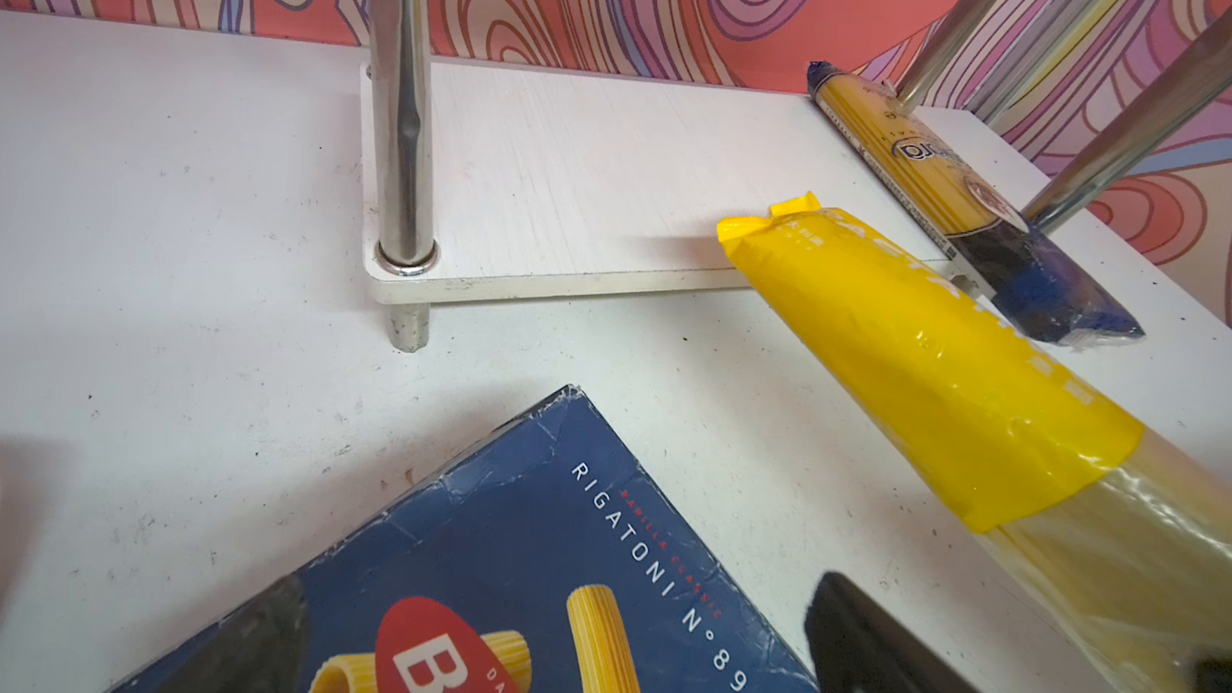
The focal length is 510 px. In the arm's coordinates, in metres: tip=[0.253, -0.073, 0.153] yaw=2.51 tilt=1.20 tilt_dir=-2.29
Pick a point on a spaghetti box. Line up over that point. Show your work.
Spaghetti box: at (527, 632)
Going straight down, the gripper lands at: (494, 683)
Offset right in the picture ≈ 0.009 m
Offset up in the picture ≈ 0.013 m
Picture right, in the arm's axes = (cos(yaw), sin(yaw)) = (cos(2.51), sin(2.51)) = (-0.807, 0.590)
Picture up, in the arm's axes = (-sin(yaw), cos(yaw)) = (-0.590, -0.807)
Move = offset right · picture right + offset up · picture up = 0.009 · (-0.807, 0.590) + 0.013 · (-0.590, -0.807) = (-0.015, -0.005) m
Goal = tip + move = (0.253, -0.073) + (-0.015, -0.005) = (0.238, -0.078) m
Distance to move = √((-0.015)² + (-0.005)²) = 0.016 m
Lined up to begin with (within 0.02 m)? 0.016 < 0.02, so yes
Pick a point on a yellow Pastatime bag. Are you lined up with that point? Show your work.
Yellow Pastatime bag: at (1008, 434)
Going straight down, the gripper lands at: (494, 683)
Offset right in the picture ≈ 0.179 m
Offset up in the picture ≈ 0.068 m
Picture right, in the arm's axes = (cos(yaw), sin(yaw)) = (cos(2.51), sin(2.51)) = (-0.807, 0.590)
Picture up, in the arm's axes = (-sin(yaw), cos(yaw)) = (-0.590, -0.807)
Move = offset right · picture right + offset up · picture up = 0.179 · (-0.807, 0.590) + 0.068 · (-0.590, -0.807) = (-0.185, 0.051) m
Goal = tip + move = (0.253, -0.073) + (-0.185, 0.051) = (0.068, -0.022) m
Distance to move = √((-0.185)² + 0.051²) = 0.192 m
Lined up (within 0.02 m)? 0.192 ≥ 0.02, so no
